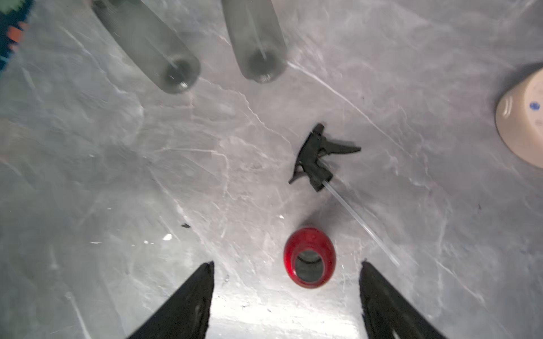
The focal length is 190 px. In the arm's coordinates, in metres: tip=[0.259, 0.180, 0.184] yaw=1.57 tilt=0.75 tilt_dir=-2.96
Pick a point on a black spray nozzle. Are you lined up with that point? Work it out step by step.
Black spray nozzle: at (316, 158)
Going straight down, the gripper lands at: (301, 241)
Offset right in the image ≈ 0.024 m
Offset up in the image ≈ 0.106 m
Image right, in the arm's axes = (cos(yaw), sin(yaw)) = (cos(1.57), sin(1.57)) = (0.001, 1.000)
Image up, in the arm's axes = (-sin(yaw), cos(yaw)) = (-1.000, 0.001)
Move = offset right · image right + offset up · image up = 0.024 · (0.001, 1.000) + 0.106 · (-1.000, 0.001) = (-0.106, 0.024) m
New position = tip + move = (0.259, 0.180) + (-0.106, 0.024) = (0.153, 0.204) m
Distance to move = √((-0.106)² + 0.024²) = 0.109 m
Lined up (within 0.02 m)? 0.109 ≥ 0.02, so no
